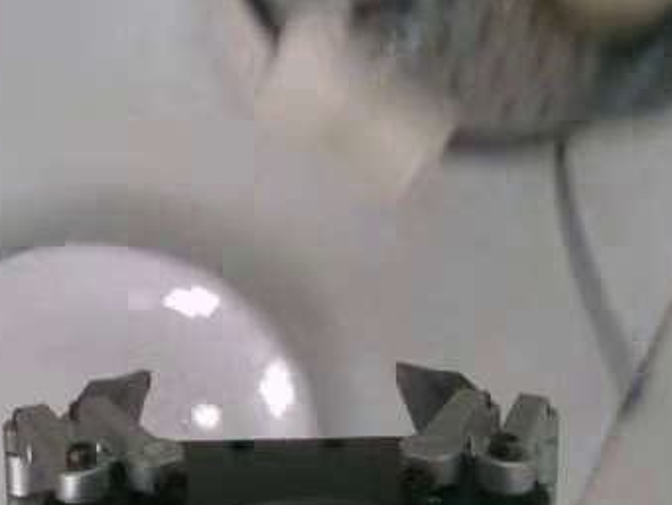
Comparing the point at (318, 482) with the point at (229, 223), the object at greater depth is the point at (229, 223).
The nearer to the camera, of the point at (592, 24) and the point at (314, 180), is the point at (592, 24).
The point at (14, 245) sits 16 inches from the camera.
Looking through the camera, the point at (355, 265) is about 19 inches away.
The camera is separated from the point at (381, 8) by 13 inches.
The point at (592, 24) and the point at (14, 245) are 15 inches apart.
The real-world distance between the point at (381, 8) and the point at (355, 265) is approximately 8 inches.
